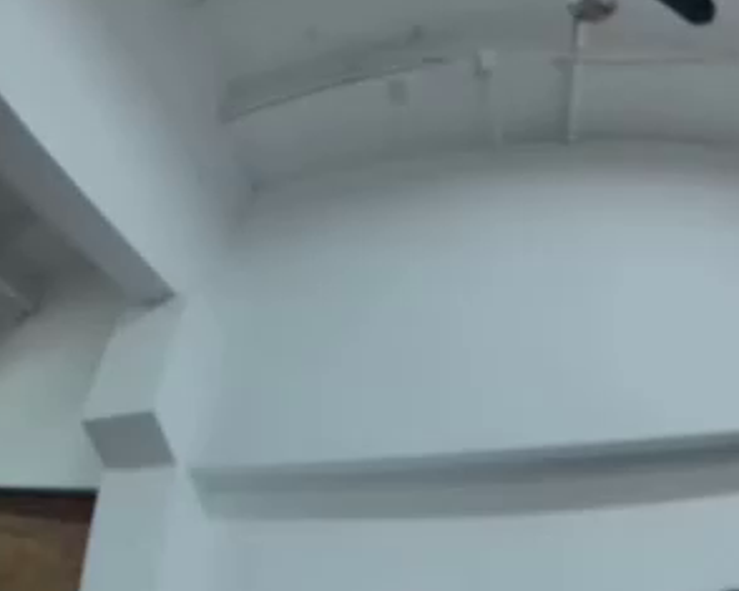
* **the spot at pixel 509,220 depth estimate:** 1.515 metres.
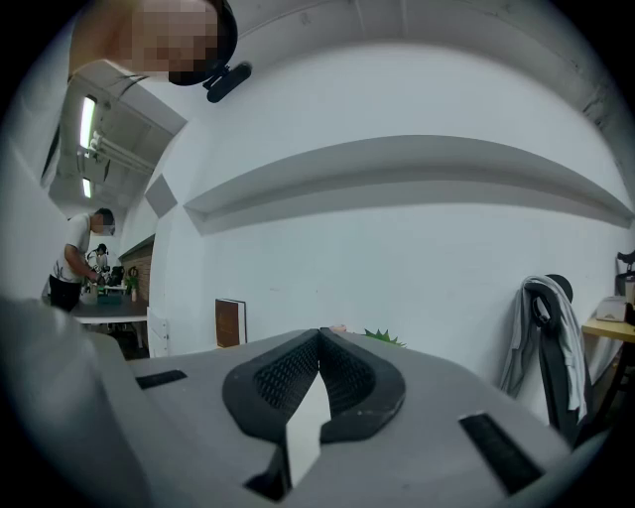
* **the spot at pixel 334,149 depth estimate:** 0.408 metres.
